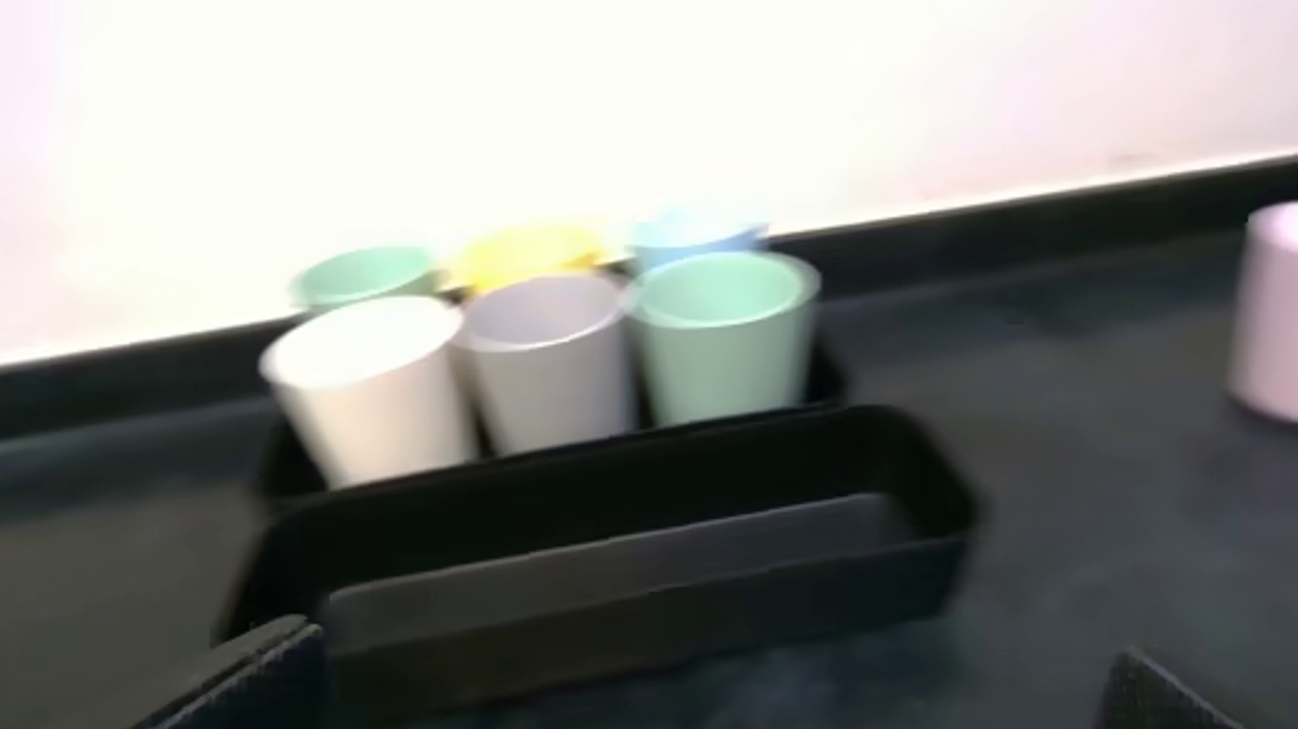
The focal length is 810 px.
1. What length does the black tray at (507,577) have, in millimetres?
Probably 269mm.
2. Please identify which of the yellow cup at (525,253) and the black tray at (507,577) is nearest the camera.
The black tray, by the look of it.
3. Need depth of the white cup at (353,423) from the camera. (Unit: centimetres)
Its depth is about 32.8cm.
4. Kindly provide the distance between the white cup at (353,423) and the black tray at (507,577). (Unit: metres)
Roughly 0.090m.
